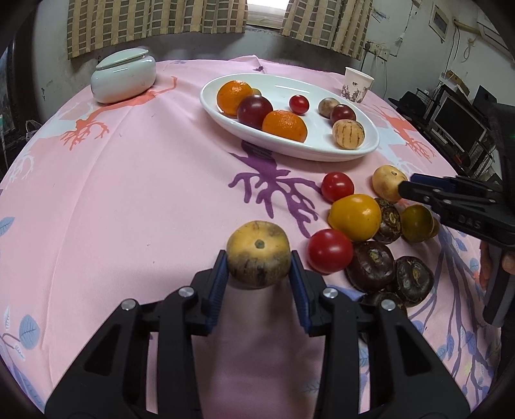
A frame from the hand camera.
**From the camera's perspective, is 'to the right of the yellow tomato located at (354, 218)' a wrong description of where the white lidded jar is?**
yes

**To widen the gap between the yellow tomato located at (354, 218) and the white lidded jar by moving only the white lidded jar, should it be shoved right or left in the image?**
left

**Trimming the image from the bottom edge upward, which of the white lidded jar or the tan round fruit located at (258, 253) stays visible longer?**
the white lidded jar

**If the tan round fruit located at (258, 253) and the white lidded jar were slid sideways until both sat on one line of sight from the camera, which would be hidden behind the other, the tan round fruit located at (258, 253) or the white lidded jar?**
the white lidded jar

